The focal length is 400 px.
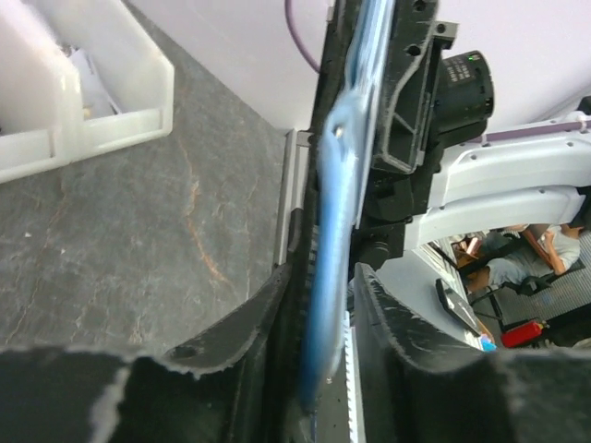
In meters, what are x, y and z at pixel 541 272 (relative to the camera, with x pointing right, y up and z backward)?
(2.246, -0.469, -3.447)

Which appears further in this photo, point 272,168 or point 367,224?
point 272,168

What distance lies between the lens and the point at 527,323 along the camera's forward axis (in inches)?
143.80

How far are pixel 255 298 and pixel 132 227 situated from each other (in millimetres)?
283

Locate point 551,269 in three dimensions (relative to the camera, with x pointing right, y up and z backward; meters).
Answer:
(2.226, -0.422, -3.272)

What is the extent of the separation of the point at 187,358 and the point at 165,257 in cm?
31.4

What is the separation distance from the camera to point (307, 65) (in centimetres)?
63.0

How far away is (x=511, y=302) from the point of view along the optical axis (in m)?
3.974

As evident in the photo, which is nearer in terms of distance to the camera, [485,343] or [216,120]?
[216,120]

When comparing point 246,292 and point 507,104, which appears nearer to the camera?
point 246,292

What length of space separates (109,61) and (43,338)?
264 mm

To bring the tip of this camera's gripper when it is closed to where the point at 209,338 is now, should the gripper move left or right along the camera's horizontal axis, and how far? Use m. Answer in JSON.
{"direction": "left", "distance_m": 0.028}

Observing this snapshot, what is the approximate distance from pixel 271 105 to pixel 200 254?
0.355 meters

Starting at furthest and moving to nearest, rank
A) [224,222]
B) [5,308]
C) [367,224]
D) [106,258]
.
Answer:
[224,222] > [367,224] > [106,258] > [5,308]

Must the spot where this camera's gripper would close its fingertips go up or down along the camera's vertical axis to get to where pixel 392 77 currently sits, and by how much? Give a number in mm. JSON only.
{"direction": "up", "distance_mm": 88}

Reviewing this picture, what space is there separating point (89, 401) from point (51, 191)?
0.339m

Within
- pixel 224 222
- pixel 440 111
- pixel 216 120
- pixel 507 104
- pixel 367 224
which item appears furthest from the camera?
pixel 507 104

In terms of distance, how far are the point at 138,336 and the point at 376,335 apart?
0.271 meters

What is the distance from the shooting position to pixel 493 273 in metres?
3.471

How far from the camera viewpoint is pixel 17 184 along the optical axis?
1.003 ft

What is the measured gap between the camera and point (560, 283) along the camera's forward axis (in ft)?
12.465

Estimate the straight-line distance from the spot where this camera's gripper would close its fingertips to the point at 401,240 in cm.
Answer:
28.1

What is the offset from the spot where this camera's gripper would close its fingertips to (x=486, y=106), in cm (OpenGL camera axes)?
(13.9, 10.9, -15.2)

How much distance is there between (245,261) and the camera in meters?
0.439

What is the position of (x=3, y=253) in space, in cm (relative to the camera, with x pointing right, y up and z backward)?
(-18.9, -2.1, -27.4)

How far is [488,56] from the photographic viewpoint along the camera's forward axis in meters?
0.601

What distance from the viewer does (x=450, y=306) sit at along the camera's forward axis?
2.557 ft
